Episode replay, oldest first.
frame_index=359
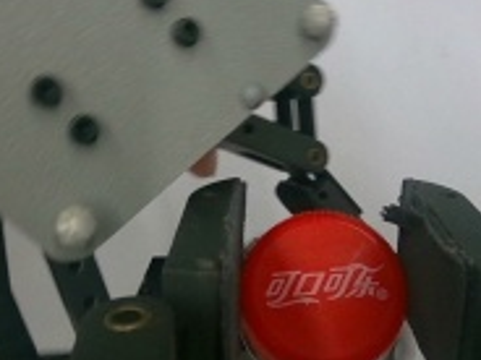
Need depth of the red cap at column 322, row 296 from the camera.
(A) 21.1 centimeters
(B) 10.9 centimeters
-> B
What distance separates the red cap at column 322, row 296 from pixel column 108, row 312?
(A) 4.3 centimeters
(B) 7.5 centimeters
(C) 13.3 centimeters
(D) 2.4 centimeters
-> A
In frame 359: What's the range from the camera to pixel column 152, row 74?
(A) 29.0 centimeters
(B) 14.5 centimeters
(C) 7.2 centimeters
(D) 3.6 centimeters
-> C
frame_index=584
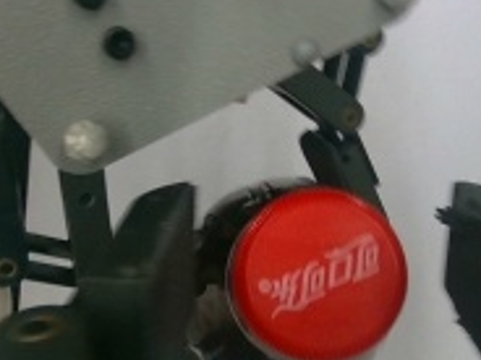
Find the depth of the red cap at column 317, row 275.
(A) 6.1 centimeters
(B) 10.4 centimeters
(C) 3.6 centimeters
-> B
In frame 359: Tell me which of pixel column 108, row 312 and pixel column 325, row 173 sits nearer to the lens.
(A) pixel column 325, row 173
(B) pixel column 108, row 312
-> B
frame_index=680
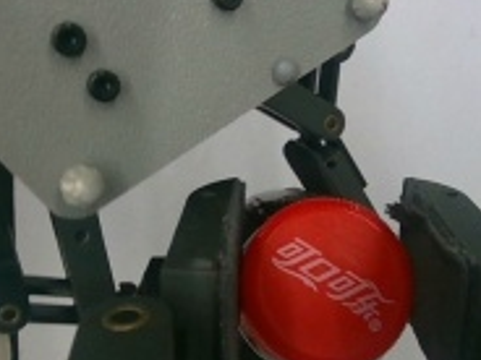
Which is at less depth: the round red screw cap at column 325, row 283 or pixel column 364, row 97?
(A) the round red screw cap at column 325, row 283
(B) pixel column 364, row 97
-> A
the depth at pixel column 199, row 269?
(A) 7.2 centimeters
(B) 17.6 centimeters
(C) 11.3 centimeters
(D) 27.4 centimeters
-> A
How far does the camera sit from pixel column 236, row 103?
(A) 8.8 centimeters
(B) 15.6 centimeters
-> A
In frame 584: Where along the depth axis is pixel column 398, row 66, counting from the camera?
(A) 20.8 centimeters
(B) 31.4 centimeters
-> B
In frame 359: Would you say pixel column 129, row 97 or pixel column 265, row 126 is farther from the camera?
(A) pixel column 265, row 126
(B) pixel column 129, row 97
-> A
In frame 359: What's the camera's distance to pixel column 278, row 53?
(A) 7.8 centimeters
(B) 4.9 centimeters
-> A
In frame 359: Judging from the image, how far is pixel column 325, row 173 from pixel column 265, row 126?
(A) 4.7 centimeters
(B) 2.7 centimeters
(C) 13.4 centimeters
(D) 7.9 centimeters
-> B
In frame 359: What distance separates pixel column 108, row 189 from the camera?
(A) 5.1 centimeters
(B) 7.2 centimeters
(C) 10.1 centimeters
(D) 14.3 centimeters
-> B
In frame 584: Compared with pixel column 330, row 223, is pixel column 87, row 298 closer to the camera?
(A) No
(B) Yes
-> B
